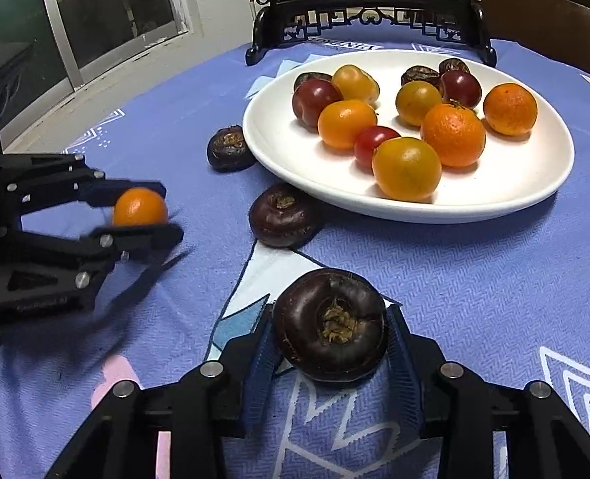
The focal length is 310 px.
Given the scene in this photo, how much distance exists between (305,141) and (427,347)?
0.590ft

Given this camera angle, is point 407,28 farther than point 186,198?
Yes

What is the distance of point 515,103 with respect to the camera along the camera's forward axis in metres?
0.165

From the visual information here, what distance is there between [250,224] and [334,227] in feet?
0.157

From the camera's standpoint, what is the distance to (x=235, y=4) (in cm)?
108.8

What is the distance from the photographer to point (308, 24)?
1.378 feet

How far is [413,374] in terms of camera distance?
73mm

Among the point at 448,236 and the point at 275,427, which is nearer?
the point at 275,427

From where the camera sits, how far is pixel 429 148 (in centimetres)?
14.2

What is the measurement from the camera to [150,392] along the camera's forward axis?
0.240 ft

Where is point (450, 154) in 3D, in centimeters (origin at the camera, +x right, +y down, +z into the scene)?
(9.3, -5.2, 16.3)

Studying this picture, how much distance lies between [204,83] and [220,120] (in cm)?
16.1

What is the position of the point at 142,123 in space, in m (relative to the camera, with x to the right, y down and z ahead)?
(-0.203, -0.148, 0.343)

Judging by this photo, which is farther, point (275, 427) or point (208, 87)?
point (208, 87)

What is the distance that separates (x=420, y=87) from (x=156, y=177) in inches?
9.05

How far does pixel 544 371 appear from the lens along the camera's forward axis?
94 millimetres

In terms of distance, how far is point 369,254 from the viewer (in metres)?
0.157

